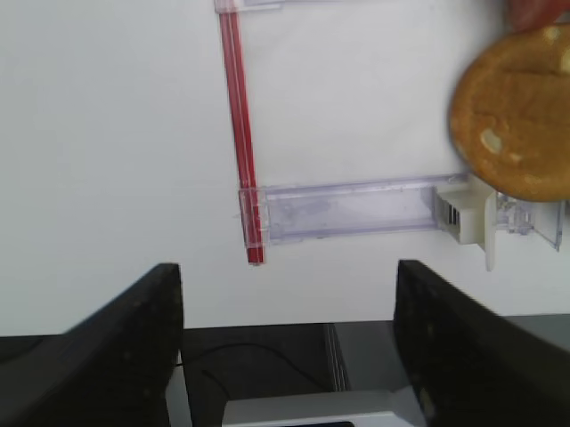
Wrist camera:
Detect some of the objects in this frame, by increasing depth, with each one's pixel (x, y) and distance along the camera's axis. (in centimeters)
white plastic part: [468, 211], 22.6 cm
brown round disc: [510, 109], 22.7 cm
red strip: [229, 22], 24.8 cm
white device: [369, 408], 29.3 cm

